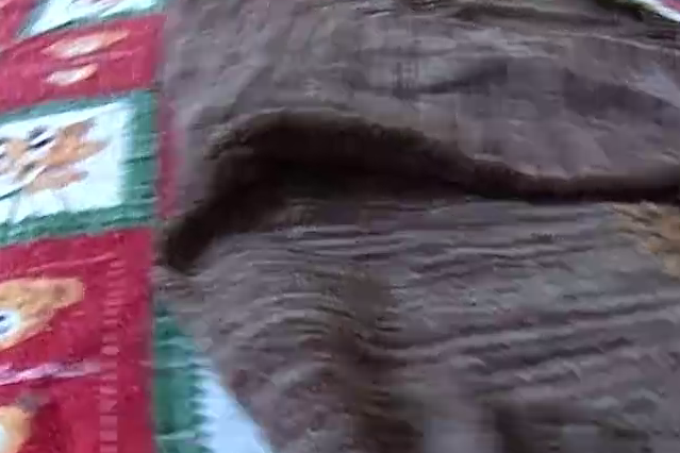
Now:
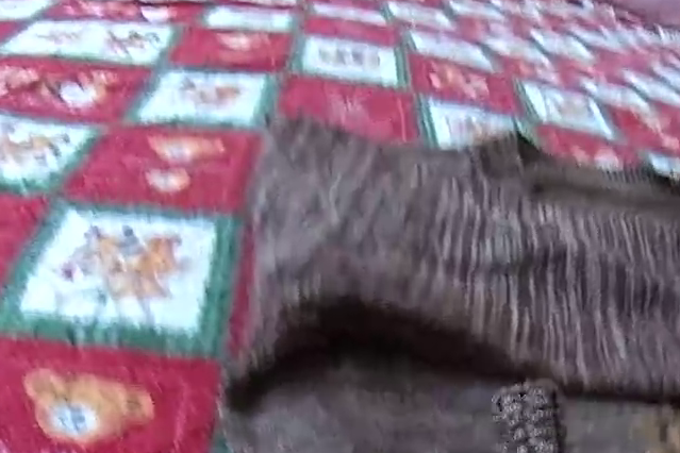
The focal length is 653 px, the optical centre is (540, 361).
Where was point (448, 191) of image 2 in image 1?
[372, 26]
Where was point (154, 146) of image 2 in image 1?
[54, 50]
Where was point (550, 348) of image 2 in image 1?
[512, 155]
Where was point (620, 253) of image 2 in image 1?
[566, 62]
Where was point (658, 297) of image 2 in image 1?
[614, 97]
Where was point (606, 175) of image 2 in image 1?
[536, 0]
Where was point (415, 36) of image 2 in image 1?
out of view
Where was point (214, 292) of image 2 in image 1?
[135, 162]
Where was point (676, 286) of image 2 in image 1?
[631, 86]
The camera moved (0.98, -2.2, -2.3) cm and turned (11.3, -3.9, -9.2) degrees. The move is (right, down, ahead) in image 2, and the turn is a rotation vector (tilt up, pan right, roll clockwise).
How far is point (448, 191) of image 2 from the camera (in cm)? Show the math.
Same point in image 1: (372, 26)
Lens distortion: too large to triangulate
Depth by eye ≈ 32.3 cm
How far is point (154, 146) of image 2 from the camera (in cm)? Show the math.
Same point in image 1: (54, 50)
Lens distortion: too large to triangulate
Depth by eye ≈ 28.5 cm
